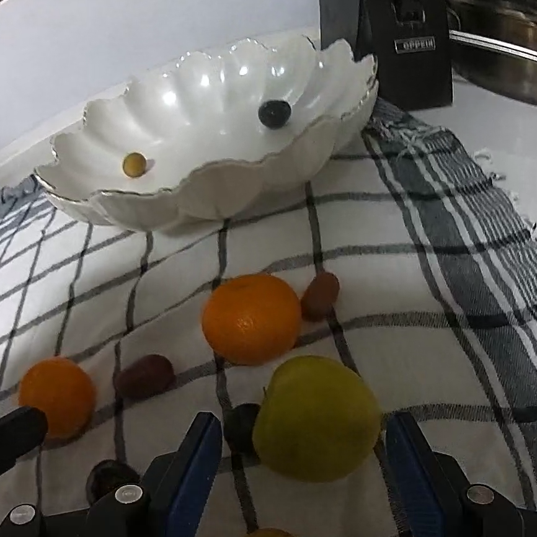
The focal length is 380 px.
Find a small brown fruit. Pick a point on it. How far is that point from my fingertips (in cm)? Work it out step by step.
Where the fingertips would meet: at (307, 422), depth ≈ 12.9 cm
Small brown fruit: at (320, 294), depth ≈ 19.2 cm
Forward = object depth - fingertip depth = 19.2 - 12.9 = 6.3 cm
Right of the fingertips ≈ 0.7 cm
Down from the fingertips ≈ -4.8 cm
Straight-line distance = √(forward² + right² + down²) = √(6.3² + 0.7² + (-4.8)²) = 8.0 cm
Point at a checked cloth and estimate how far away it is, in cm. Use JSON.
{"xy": [458, 319], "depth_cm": 18.4}
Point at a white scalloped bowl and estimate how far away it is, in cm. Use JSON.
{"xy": [190, 115], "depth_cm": 35.0}
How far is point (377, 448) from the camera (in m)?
0.154
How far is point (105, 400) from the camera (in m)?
0.186
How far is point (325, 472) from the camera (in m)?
0.126
